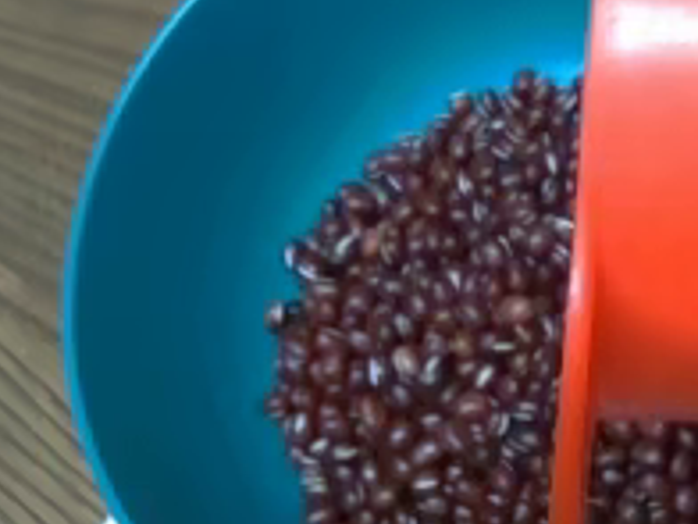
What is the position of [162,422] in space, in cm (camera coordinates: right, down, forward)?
(-3.4, 3.1, 23.6)

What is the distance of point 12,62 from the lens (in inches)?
15.58

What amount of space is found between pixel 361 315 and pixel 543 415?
0.160 ft

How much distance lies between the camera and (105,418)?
22.3 cm

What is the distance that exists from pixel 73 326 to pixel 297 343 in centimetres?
5.2

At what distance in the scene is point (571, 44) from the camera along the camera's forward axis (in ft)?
0.883

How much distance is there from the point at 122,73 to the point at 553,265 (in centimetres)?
18.5

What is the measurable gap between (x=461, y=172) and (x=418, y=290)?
3.1cm

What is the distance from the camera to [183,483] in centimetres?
23.1

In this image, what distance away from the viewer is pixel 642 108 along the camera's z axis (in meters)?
0.095

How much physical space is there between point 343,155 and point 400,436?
0.239 feet

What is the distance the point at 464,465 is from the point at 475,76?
0.095 m

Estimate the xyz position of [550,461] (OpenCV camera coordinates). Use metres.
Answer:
(0.041, 0.040, 0.230)

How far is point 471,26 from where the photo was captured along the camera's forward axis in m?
0.270

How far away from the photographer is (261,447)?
9.92 inches

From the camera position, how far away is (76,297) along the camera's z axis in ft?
0.757

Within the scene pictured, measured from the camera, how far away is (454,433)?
0.239 meters

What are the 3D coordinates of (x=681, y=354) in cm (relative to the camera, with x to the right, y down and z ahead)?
(3.0, 0.8, 10.1)
